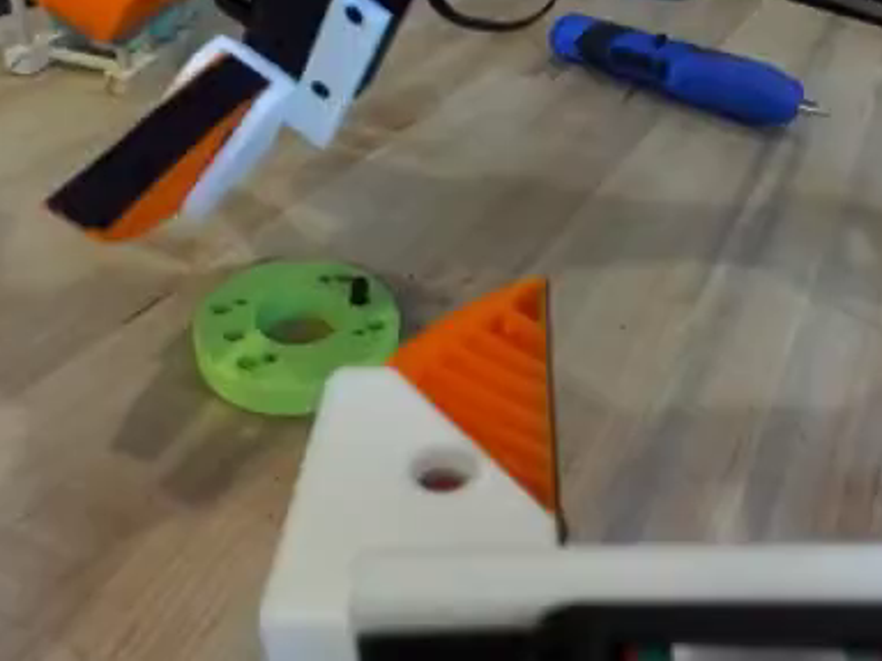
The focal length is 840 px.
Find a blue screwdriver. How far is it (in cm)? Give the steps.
Location: (740, 88)
Opposite edges: (551, 38), (822, 111)
Apparent span = sqrt((822 - 551)^2 + (111 - 38)^2) = 281 px
Real span ≈ 23.6 cm
Distance from the camera = focal length * real span / apparent span = 840 * 23.6 / 281 = 70.5 cm
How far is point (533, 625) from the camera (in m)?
0.09
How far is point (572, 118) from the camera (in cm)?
63.0
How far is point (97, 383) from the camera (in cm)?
36.2
